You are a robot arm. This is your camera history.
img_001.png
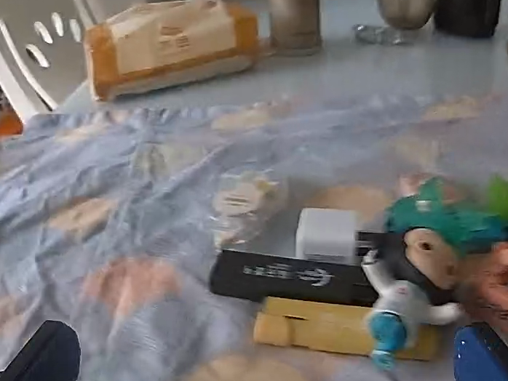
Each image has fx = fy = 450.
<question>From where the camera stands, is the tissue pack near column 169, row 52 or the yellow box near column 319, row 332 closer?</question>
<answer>yellow box</answer>
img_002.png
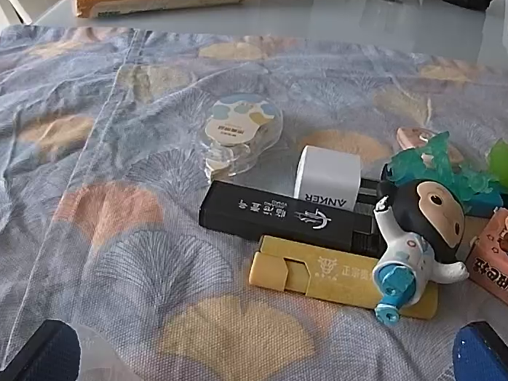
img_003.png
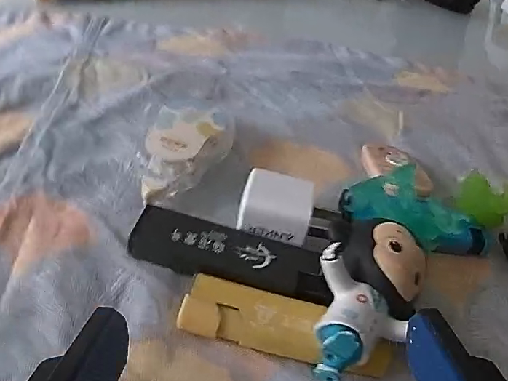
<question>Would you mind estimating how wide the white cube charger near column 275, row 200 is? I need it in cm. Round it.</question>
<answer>3</answer>
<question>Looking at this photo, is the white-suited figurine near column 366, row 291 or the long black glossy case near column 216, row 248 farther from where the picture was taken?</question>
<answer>long black glossy case</answer>
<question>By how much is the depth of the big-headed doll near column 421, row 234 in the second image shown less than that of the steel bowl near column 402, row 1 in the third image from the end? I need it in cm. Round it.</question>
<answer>46</answer>
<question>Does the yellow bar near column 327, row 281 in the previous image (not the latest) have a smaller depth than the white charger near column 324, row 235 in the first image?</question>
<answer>yes</answer>
